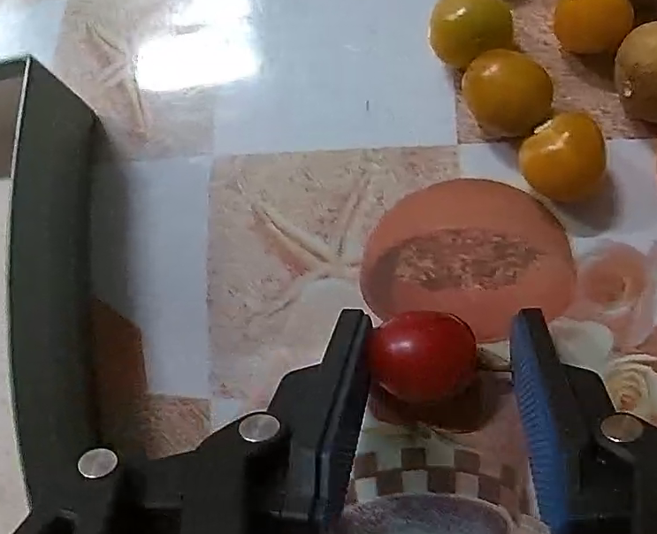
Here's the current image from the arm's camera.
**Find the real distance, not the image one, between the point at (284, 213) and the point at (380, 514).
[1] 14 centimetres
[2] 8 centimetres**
[2]

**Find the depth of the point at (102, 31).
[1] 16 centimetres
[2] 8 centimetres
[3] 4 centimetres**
[1]

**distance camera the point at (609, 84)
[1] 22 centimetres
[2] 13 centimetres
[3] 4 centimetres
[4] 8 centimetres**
[2]

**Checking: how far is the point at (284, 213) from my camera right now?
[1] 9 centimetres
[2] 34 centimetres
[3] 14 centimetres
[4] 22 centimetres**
[3]

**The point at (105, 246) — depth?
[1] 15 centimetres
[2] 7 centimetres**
[1]

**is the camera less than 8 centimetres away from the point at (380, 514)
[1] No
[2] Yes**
[1]

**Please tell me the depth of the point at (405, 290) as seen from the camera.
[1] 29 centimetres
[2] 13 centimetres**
[2]

